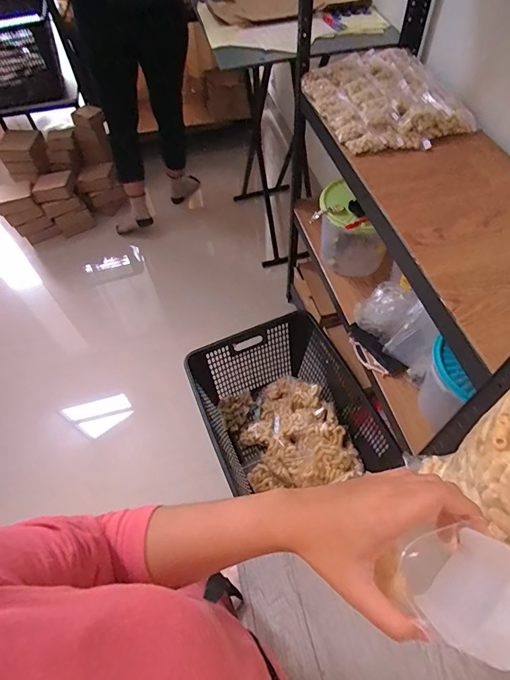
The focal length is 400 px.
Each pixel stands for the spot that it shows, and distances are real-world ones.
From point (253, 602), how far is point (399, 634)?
0.975ft

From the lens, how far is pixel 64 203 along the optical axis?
2.080 metres

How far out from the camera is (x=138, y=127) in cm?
201.9

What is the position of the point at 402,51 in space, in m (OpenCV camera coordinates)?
(0.379, -0.744, 1.027)

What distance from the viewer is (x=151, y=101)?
78.63 inches

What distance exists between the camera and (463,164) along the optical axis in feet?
2.585

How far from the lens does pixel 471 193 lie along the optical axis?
2.403 ft

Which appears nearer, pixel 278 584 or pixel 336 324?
pixel 278 584

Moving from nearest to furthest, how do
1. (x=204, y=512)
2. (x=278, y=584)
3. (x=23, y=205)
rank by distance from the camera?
(x=204, y=512) → (x=278, y=584) → (x=23, y=205)

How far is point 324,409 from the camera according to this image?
1.333m

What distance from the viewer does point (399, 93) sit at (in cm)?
89.5

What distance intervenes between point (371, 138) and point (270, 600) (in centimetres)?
84.1

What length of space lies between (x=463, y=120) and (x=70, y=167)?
6.462 feet

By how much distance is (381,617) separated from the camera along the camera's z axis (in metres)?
0.247

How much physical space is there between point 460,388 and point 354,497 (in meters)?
0.540

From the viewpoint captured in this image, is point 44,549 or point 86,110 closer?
point 44,549

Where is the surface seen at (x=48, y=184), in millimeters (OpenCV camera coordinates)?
(-1069, -801, 2057)

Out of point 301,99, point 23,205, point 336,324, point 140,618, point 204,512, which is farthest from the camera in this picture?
point 23,205

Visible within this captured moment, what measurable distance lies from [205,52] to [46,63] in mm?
787

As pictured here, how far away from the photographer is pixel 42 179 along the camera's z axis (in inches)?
81.27

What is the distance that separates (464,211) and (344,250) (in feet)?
1.627

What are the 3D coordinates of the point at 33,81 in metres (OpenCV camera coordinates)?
(-1.131, -1.324, 2.038)

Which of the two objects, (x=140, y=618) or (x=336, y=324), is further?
(x=336, y=324)
